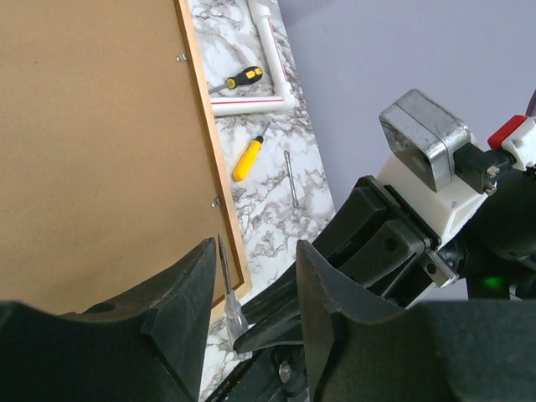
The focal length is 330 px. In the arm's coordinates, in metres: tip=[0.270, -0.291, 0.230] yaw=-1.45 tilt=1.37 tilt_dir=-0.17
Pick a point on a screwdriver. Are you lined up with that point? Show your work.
Screwdriver: pixel (252, 74)
Where the gripper would land if it went straight down: (64, 278)
Gap right in the image: about 0.211 m
Gap up in the image: about 0.343 m
Image right, in the arm's axes = (cos(yaw), sin(yaw)) = (cos(-1.45), sin(-1.45)) = (0.121, -0.993)
Image up, in the arm's axes = (-sin(yaw), cos(yaw)) = (0.993, 0.121)
Move = gap right * image right + gap up * image up = 0.211 * (0.121, -0.993) + 0.343 * (0.993, 0.121) = (0.366, -0.168) m
Target = tip + move = (0.270, -0.291) + (0.366, -0.168) = (0.636, -0.459) m
Length of the move = sqrt(0.366^2 + (-0.168)^2) = 0.403 m
Lined up (within 0.02 m)? 0.403 >= 0.02, so no
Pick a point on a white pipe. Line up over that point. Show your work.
White pipe: pixel (224, 106)
Where the gripper would land if it went straight down: (64, 278)
Gap right in the image: about 0.153 m
Gap up in the image: about 0.247 m
Image right, in the arm's axes = (cos(yaw), sin(yaw)) = (cos(-1.45), sin(-1.45)) = (0.121, -0.993)
Image up, in the arm's axes = (-sin(yaw), cos(yaw)) = (0.993, 0.121)
Move = gap right * image right + gap up * image up = 0.153 * (0.121, -0.993) + 0.247 * (0.993, 0.121) = (0.264, -0.122) m
Target = tip + move = (0.270, -0.291) + (0.264, -0.122) = (0.534, -0.413) m
Length of the move = sqrt(0.264^2 + (-0.122)^2) = 0.291 m
Lined up to begin with (within 0.02 m)? 0.291 >= 0.02, so no
